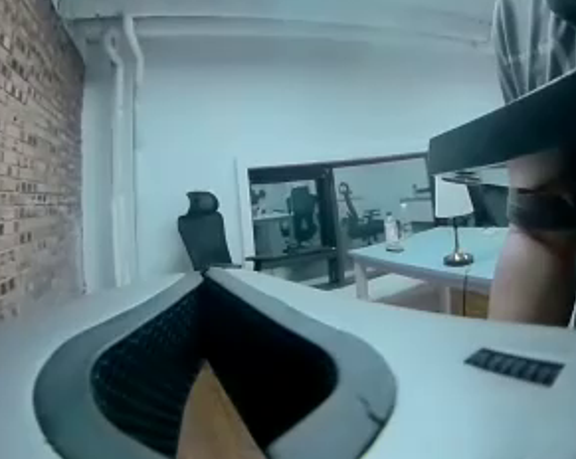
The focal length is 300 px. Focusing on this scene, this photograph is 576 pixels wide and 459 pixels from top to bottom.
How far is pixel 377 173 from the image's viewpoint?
3174mm

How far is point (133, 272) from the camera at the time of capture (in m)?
2.045

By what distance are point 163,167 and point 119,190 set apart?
41.3cm

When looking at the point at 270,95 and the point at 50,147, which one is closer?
the point at 50,147

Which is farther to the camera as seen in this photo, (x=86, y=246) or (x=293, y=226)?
(x=293, y=226)

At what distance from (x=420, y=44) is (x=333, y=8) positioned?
3.942ft

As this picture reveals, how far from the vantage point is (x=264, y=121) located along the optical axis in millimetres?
2456

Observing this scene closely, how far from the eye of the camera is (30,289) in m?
1.147

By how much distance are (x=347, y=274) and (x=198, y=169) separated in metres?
1.869

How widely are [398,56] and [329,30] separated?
4.131 ft

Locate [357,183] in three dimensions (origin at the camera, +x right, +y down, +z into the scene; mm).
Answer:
(704, -443, 3093)

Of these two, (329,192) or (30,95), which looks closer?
(30,95)

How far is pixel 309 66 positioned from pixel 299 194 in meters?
1.222

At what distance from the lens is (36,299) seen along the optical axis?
3.981ft

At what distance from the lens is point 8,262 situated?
37.11 inches

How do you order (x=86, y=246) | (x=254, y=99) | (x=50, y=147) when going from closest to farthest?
(x=50, y=147), (x=86, y=246), (x=254, y=99)

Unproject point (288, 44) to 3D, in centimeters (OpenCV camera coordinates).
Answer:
(6.9, -167.6, 243.0)

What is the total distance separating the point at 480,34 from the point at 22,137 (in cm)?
420.3

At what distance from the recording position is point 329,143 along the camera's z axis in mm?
2746

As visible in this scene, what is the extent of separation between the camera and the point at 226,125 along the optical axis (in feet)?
7.634

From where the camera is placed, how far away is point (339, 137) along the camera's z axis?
2780mm

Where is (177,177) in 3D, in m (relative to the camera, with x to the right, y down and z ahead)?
(-0.858, -0.379, 2.226)

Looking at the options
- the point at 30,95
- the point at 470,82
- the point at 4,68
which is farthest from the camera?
the point at 470,82
